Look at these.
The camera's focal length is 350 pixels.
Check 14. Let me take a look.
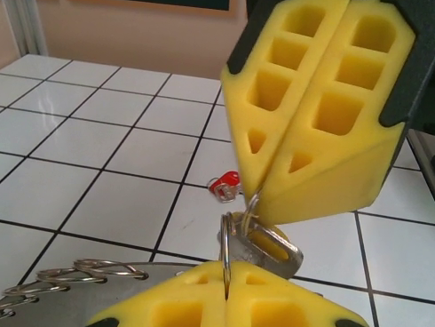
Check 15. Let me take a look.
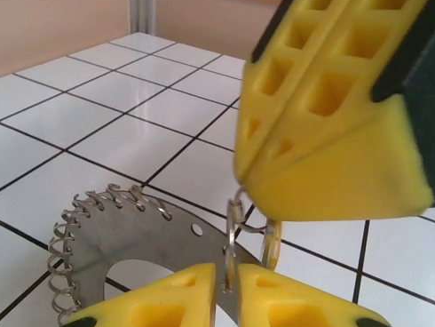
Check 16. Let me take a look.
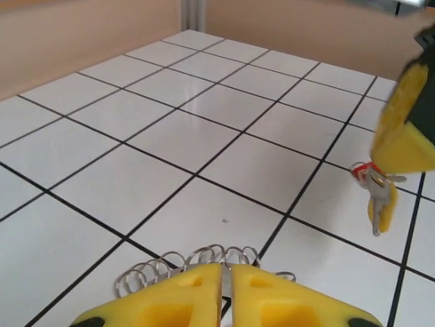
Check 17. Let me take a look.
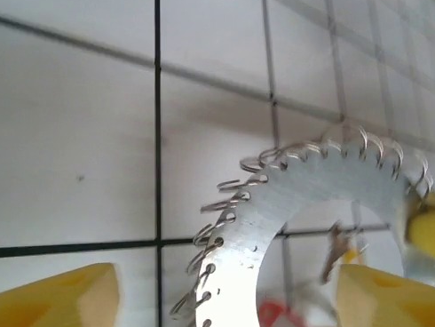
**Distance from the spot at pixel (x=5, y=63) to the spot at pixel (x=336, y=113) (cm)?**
26.5cm.

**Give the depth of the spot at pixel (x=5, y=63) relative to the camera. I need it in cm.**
15.4cm.

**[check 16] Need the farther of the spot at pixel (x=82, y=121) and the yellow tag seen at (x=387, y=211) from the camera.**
The spot at pixel (x=82, y=121).

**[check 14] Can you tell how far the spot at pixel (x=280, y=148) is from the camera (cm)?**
8.9cm.

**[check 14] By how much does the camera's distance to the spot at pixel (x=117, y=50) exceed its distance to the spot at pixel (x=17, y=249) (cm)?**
38.1cm.

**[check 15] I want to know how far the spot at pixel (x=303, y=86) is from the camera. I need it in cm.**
7.9cm.

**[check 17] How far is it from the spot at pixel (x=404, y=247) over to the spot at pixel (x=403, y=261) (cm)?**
0.8cm.

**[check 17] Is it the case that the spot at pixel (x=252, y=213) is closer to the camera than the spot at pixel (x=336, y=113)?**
Yes.

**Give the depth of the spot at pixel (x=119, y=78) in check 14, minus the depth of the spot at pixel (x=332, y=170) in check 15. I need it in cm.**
55.4cm.

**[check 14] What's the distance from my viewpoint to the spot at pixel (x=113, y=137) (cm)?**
48.2cm.

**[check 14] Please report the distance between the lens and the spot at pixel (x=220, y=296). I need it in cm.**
7.3cm.

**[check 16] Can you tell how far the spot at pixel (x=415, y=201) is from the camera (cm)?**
33.8cm.

